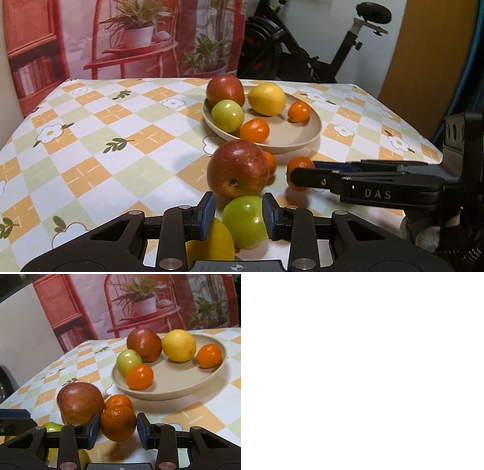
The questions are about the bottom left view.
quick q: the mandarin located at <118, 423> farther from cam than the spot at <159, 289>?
no
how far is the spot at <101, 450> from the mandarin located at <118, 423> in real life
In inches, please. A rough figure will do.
3 in
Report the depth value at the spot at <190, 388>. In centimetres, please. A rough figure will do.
18 cm
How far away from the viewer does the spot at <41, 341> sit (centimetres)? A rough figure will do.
118 cm
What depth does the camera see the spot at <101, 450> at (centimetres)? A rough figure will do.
18 cm
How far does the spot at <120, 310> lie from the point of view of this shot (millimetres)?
895 mm
